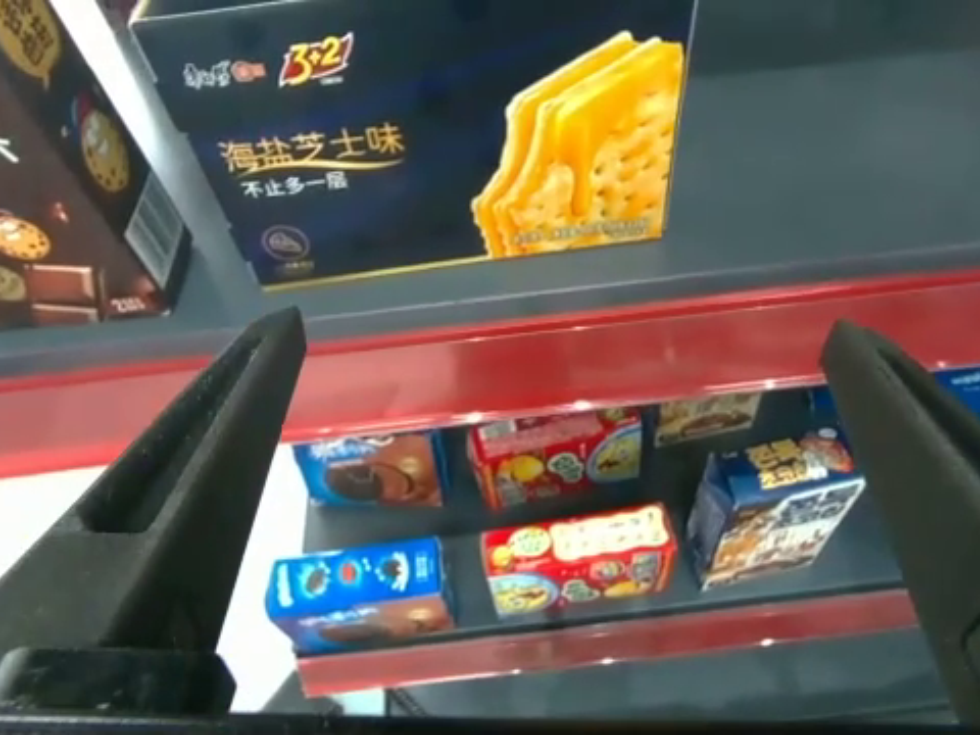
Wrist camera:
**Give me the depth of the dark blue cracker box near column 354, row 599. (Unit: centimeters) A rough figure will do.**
approx. 49 cm

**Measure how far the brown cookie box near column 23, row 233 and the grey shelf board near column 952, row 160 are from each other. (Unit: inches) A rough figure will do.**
approx. 13 in

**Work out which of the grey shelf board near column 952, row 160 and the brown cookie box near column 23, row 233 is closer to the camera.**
the brown cookie box

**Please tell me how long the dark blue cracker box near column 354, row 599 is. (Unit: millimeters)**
approx. 133 mm

